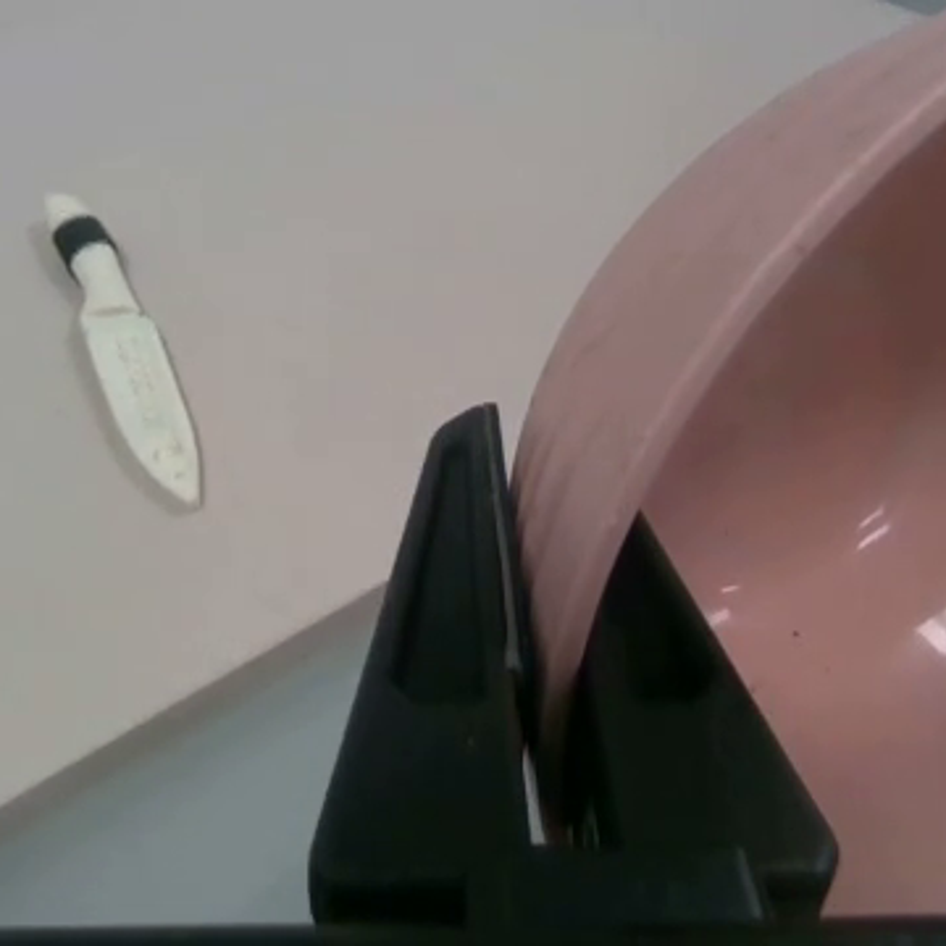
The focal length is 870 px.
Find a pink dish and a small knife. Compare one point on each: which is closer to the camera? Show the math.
Pink dish: at (918, 377), depth ≈ 13.9 cm
Small knife: at (124, 340), depth ≈ 32.0 cm
Compare the depths: 13.9 < 32.0
Answer: pink dish
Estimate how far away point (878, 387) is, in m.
0.14
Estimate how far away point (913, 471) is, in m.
0.15
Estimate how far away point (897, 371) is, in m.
0.14
